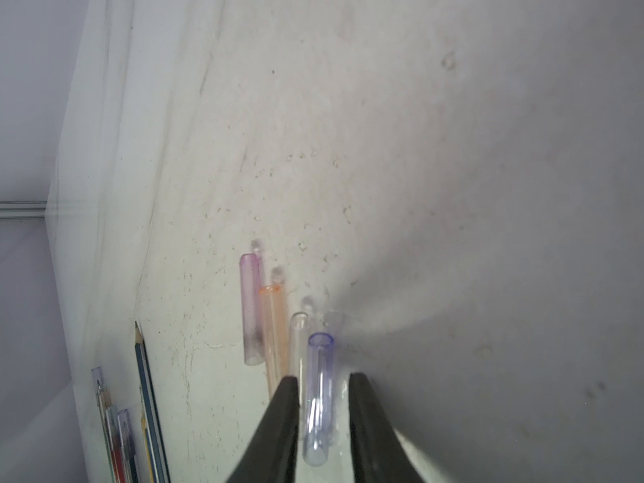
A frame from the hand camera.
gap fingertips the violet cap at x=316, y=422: 2.2 cm
